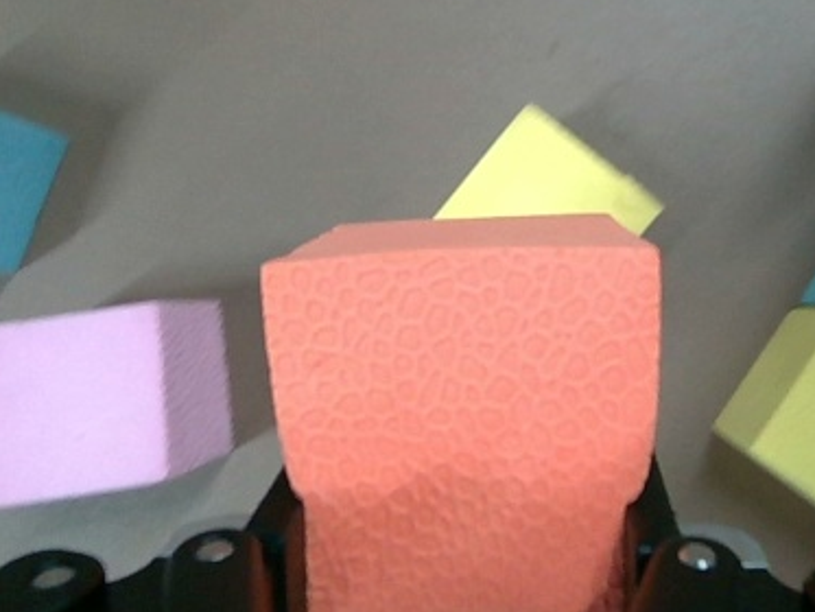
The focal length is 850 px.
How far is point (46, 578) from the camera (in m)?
0.106
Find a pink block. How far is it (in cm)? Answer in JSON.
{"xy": [101, 398], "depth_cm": 28.1}
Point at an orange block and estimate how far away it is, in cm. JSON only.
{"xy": [466, 366], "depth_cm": 12.5}
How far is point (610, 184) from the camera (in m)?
0.294
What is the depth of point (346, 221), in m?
0.351
